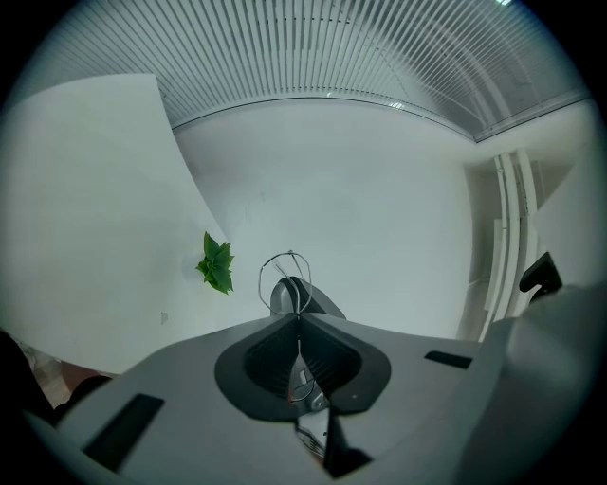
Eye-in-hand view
[request] Which is closer to where the photo was taken from, the spot at pixel 262,356 or the spot at pixel 363,228?
(A) the spot at pixel 363,228
(B) the spot at pixel 262,356
[reply] B
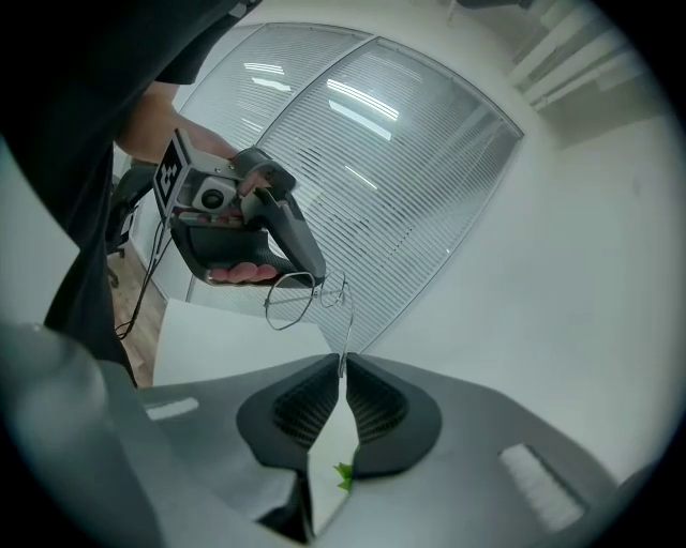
[request] Which is closer to where the photo was taken from, the spot at pixel 295,209 or the spot at pixel 379,156?
(A) the spot at pixel 379,156
(B) the spot at pixel 295,209
[reply] B
